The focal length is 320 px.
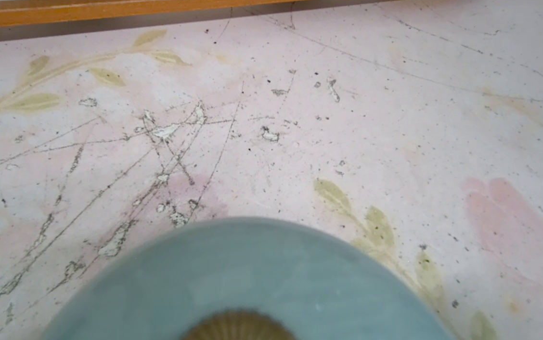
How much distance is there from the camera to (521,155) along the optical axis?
0.809 feet

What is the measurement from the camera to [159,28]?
23.4 centimetres

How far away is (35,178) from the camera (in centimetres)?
15.4

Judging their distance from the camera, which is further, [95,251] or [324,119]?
[324,119]

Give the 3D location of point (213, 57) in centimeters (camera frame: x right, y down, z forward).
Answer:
(-4.2, -7.6, 23.1)

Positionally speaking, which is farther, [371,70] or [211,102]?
[371,70]

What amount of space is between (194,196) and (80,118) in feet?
0.265

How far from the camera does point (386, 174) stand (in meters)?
0.208

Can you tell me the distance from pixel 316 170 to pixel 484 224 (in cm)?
10.4

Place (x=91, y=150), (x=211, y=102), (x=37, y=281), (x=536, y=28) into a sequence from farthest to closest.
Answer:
(x=536, y=28) → (x=211, y=102) → (x=91, y=150) → (x=37, y=281)

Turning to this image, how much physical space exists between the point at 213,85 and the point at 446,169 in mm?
161

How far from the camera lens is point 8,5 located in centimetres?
17.9

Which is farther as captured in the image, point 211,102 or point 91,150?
point 211,102

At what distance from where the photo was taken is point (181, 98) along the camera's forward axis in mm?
204

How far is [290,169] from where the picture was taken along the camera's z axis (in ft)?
0.636

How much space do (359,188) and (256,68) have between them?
10.7 centimetres

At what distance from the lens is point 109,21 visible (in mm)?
226

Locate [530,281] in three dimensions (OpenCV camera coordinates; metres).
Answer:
(0.139, 0.057, 0.190)

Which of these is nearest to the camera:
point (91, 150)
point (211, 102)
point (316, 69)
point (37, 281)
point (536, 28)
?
point (37, 281)

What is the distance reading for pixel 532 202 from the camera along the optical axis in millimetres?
224

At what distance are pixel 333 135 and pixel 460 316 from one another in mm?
114

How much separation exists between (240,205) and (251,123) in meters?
0.056

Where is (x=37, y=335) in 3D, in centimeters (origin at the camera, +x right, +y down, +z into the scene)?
(-9.4, 6.2, 12.1)
